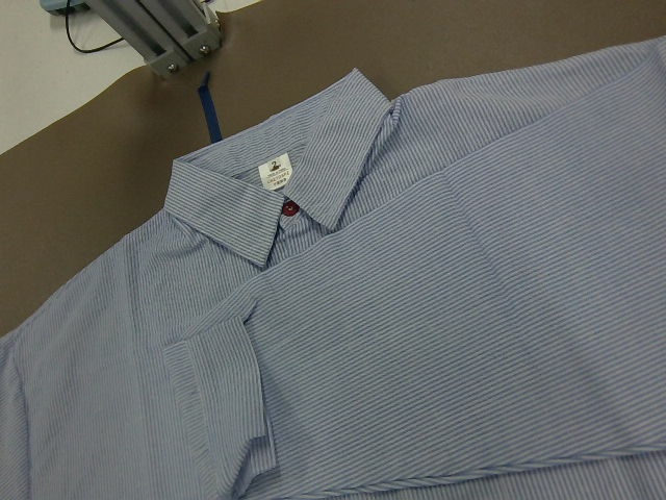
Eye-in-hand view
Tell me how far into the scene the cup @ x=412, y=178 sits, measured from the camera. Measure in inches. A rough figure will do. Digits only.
Not found
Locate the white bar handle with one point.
Not in the image
how far is it the point at x=474, y=388 to the point at x=159, y=217
Measure in inches. A rough figure will do. Digits only.
11
